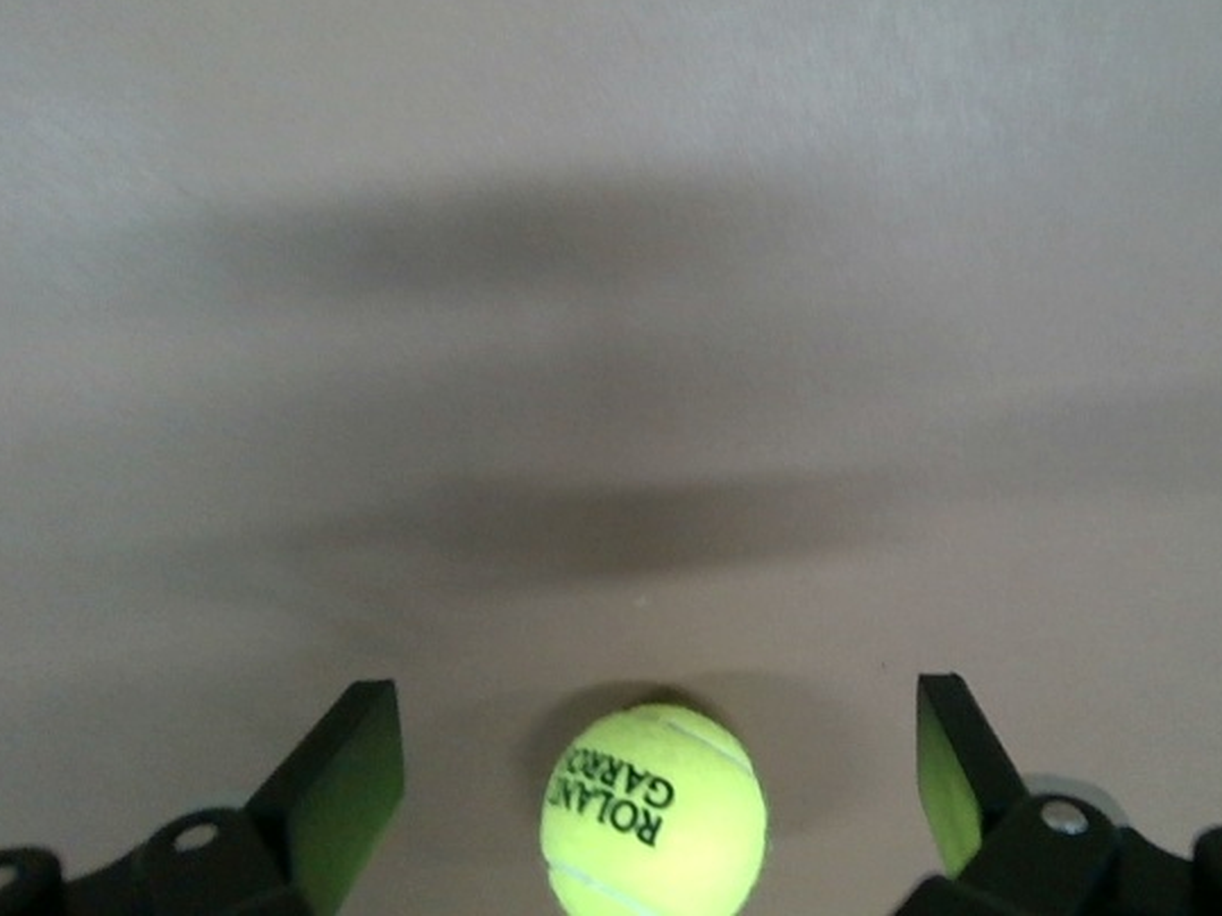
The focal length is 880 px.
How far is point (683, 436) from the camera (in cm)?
27.0
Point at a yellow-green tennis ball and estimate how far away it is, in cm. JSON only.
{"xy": [654, 815], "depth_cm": 24.2}
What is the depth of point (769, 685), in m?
0.29
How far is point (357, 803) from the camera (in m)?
0.13
